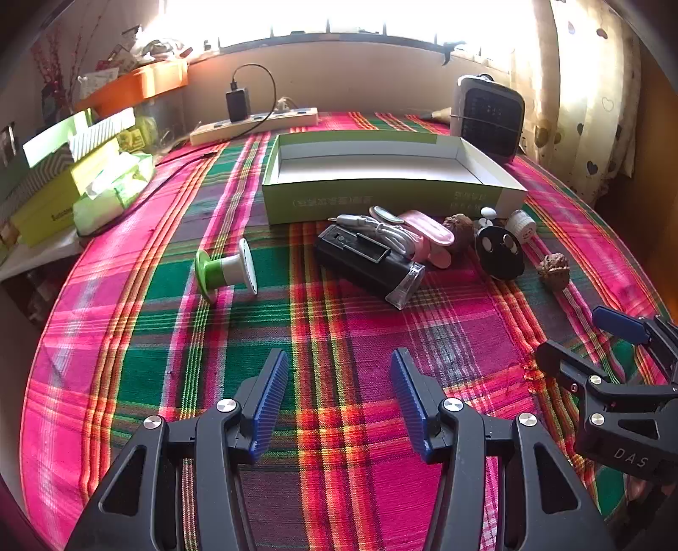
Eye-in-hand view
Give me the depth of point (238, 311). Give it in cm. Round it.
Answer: ~15 centimetres
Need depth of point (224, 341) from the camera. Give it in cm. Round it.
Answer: ~13 centimetres
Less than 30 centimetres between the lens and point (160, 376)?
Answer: yep
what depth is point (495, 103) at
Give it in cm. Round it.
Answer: ~25 centimetres
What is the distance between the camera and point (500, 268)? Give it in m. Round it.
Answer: ~0.16 metres
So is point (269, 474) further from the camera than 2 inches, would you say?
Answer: yep
